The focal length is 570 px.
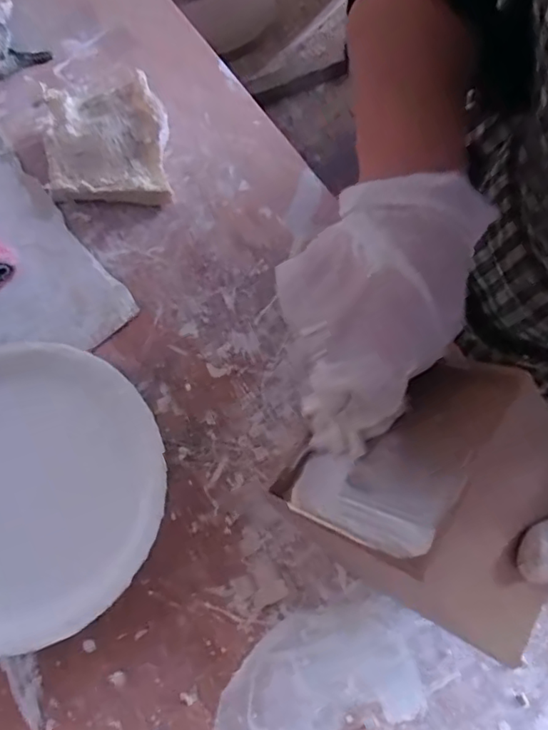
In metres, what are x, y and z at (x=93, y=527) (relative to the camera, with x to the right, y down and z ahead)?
(-0.106, 0.094, 0.339)

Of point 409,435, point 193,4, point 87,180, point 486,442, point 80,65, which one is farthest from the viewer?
point 193,4

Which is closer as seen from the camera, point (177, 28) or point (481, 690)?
point (481, 690)

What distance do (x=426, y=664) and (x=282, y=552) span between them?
110mm

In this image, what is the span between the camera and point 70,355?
36.3 cm

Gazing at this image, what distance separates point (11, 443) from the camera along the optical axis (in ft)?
1.132

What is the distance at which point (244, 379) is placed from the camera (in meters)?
0.426

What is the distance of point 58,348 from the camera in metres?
0.364

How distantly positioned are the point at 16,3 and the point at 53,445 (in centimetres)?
46.1

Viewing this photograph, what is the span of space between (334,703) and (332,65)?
4.444ft

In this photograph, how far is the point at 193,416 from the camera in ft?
1.363

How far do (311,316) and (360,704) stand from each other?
0.819 ft

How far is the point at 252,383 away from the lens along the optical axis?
1.396 ft

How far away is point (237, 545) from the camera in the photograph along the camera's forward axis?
39.0 cm

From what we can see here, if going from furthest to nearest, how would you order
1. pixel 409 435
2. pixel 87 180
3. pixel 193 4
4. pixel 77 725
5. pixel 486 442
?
1. pixel 193 4
2. pixel 87 180
3. pixel 77 725
4. pixel 409 435
5. pixel 486 442

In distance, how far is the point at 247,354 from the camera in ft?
1.419

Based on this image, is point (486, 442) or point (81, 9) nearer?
point (486, 442)

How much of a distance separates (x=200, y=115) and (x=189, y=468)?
310 millimetres

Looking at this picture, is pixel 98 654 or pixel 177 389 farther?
pixel 177 389

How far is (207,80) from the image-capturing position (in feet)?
1.674

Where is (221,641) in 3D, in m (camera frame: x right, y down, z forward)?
(-0.034, 0.174, 0.373)

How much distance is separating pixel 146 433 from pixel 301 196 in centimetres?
24.4

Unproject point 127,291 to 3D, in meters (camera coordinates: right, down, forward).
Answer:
(-0.115, -0.059, 0.441)
